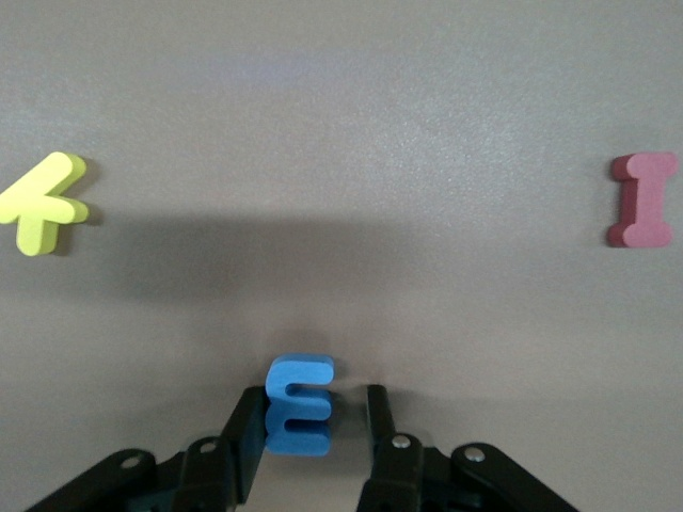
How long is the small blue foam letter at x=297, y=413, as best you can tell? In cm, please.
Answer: 3.7 centimetres
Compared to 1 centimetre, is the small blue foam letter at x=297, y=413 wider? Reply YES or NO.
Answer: YES
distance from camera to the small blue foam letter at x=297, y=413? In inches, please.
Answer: 5.8 inches
